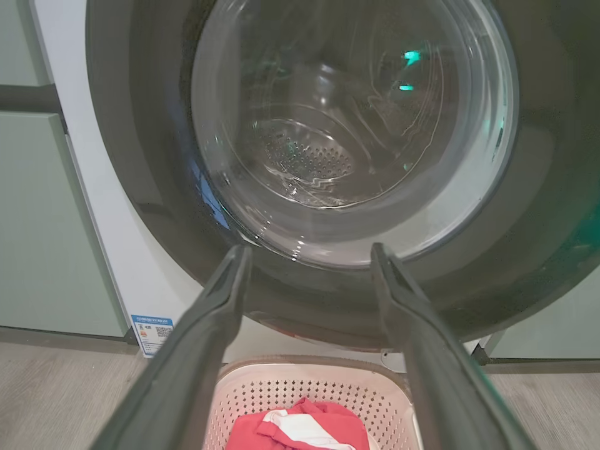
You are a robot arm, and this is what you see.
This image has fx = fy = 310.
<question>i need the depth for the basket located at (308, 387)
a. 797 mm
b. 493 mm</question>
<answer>b</answer>
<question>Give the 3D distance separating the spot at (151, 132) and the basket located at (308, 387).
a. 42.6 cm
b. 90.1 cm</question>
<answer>a</answer>
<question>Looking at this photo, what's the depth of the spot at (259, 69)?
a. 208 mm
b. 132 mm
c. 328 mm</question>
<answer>c</answer>
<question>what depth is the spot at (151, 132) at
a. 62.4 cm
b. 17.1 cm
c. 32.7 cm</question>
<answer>c</answer>
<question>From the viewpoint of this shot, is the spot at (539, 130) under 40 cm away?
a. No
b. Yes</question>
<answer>b</answer>
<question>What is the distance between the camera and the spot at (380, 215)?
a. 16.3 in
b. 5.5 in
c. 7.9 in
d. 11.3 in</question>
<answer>a</answer>
